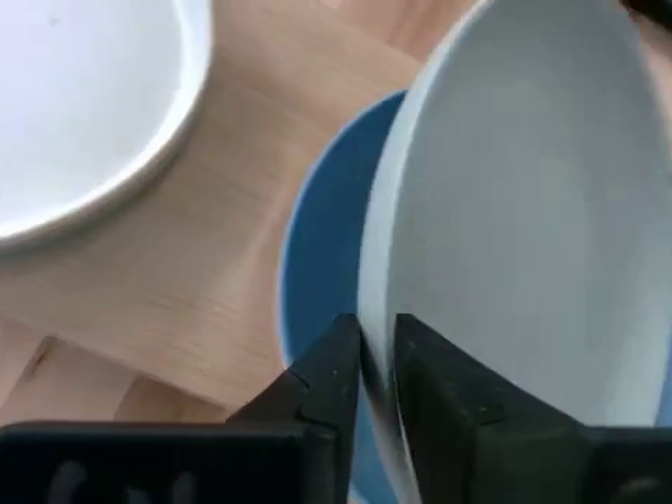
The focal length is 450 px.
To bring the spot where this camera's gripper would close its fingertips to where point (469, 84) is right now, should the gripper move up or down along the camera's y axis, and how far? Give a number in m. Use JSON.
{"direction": "up", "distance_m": 0.066}

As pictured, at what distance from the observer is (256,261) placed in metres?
0.191

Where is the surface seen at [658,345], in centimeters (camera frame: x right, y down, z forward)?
(12.9, 3.7, 17.7)

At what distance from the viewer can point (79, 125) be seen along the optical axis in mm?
173

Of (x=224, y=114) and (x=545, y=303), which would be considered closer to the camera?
(x=545, y=303)

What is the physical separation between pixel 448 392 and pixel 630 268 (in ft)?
0.500

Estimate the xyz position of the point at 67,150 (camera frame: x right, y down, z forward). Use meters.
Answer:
(-0.100, -0.038, 0.169)

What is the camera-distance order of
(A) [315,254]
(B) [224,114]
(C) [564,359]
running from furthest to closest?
(B) [224,114] > (C) [564,359] > (A) [315,254]

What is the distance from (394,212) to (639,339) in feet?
0.471

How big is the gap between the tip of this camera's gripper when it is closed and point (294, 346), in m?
0.034

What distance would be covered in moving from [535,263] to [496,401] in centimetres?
10.4

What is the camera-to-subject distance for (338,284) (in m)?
0.144

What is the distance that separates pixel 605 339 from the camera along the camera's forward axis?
175 mm

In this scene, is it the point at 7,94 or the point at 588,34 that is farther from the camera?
the point at 7,94

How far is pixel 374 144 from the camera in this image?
153 mm

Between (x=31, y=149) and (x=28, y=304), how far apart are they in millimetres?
58

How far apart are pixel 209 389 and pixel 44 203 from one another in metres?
0.090

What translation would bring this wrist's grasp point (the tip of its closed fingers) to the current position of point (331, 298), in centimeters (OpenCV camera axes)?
(-1.3, -0.5, 3.4)

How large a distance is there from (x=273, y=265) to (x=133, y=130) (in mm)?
75

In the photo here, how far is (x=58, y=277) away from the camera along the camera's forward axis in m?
0.170

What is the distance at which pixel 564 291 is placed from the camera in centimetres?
16.6

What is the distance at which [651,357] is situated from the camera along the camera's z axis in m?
0.176

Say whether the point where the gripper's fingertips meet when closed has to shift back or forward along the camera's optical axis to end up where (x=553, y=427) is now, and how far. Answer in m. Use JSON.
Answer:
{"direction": "back", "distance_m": 0.052}

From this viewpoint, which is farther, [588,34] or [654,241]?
[654,241]

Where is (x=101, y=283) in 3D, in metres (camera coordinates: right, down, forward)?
(-0.090, 0.012, 0.173)

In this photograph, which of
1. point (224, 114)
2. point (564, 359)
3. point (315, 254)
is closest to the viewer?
point (315, 254)

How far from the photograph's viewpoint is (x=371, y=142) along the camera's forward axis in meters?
0.152
